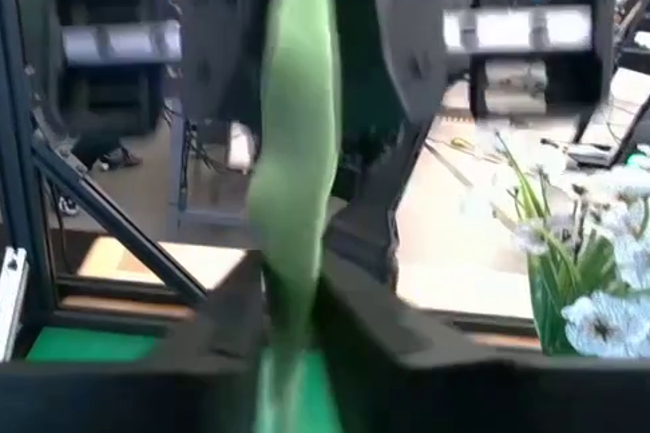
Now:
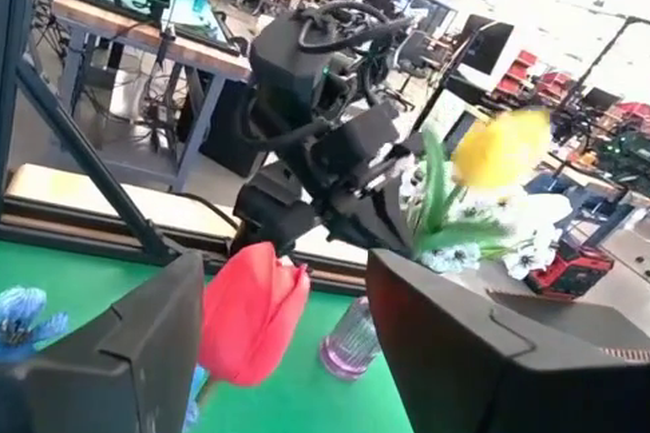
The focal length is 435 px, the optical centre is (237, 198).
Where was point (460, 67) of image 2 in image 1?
[637, 36]
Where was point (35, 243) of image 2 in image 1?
[94, 327]
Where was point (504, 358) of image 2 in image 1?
on the gripper
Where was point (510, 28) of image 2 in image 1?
out of view
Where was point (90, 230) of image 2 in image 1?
[154, 306]
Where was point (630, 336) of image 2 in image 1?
out of view
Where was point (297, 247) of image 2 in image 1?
[413, 303]
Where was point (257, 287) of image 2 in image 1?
moved
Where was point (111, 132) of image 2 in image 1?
[228, 186]
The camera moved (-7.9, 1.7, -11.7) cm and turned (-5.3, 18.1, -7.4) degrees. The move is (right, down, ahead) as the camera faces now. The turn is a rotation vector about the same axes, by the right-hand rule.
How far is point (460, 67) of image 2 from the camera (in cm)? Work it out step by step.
Same point in image 1: (637, 36)
Lens distortion: small
With the camera's turn undone = (637, 36) rotated by (5.3, -18.1, 7.4) degrees = (458, 63)
Shift in y = 63 - 67 = -4 px, too small to triangulate
Depth ~ 366.3 cm
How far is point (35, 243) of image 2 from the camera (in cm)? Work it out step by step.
Same point in image 1: (94, 327)
Lens distortion: small
With the camera's turn undone = (94, 327) rotated by (5.3, -18.1, 7.4) degrees = (-93, 271)
Shift in x = -93 - 35 = -128 px
Pixels from centre = -93 - 237 = -330 px
Depth = (focal length * move right - pixels from centre * move ahead) / shift = (435 * (-7.9) - (-330) * (-11.7)) / (-128) = (-3436.5 - 3861) / (-128) = -7297.5 / (-128) = 57.0 cm
